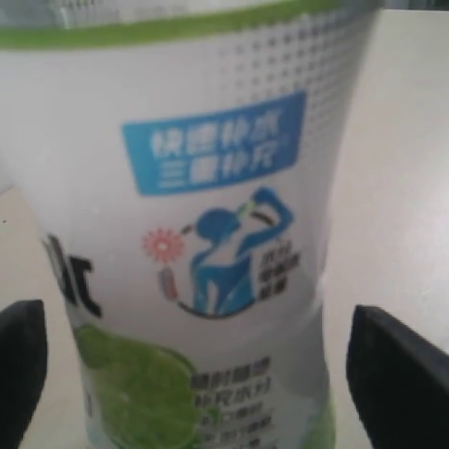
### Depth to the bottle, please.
Approximately 2.4in.

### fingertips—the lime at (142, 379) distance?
About 1.2in from the lime at (142, 379).

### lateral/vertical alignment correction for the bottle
That's 0.2in to the left and 2.4in up.

